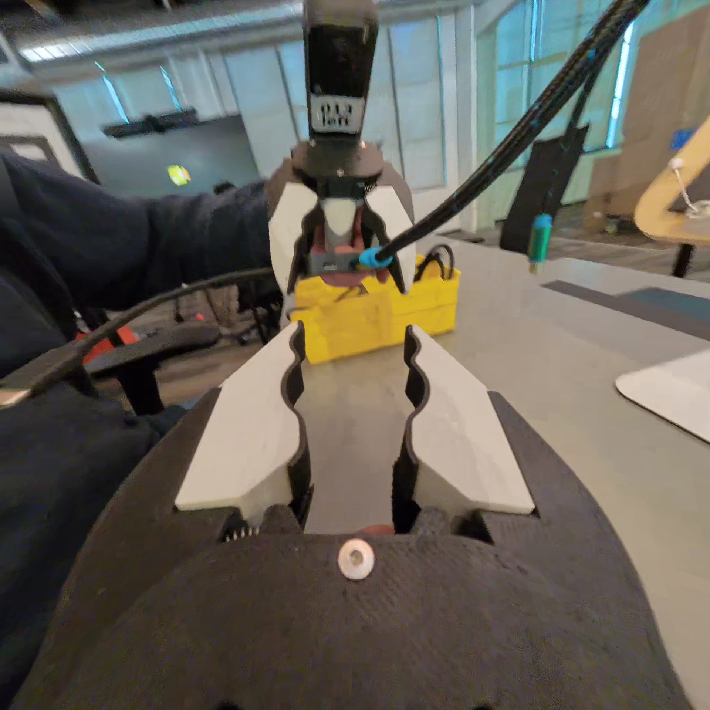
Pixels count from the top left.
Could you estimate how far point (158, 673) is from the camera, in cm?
4 cm
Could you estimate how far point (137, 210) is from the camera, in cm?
36 cm
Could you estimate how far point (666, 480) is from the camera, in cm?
24 cm
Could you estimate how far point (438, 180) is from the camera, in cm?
496 cm
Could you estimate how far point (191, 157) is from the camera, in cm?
311 cm
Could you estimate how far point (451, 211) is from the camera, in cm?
10 cm
